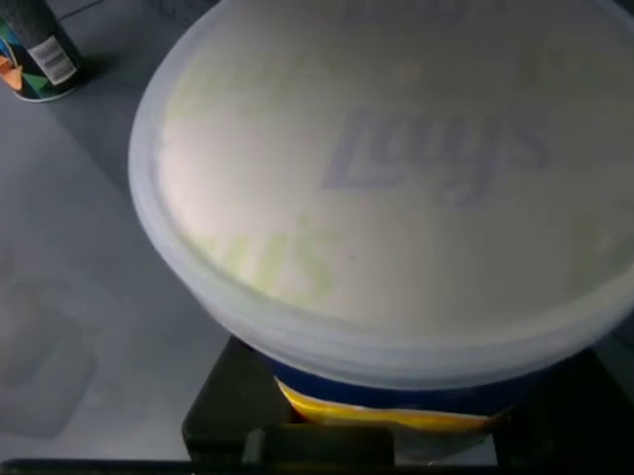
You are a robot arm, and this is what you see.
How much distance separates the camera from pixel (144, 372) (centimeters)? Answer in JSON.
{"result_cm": 25.4}
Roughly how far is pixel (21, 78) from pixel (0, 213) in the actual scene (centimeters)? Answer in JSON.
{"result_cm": 12.1}
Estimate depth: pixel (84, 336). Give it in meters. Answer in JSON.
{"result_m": 0.271}
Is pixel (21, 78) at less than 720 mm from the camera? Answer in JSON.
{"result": true}
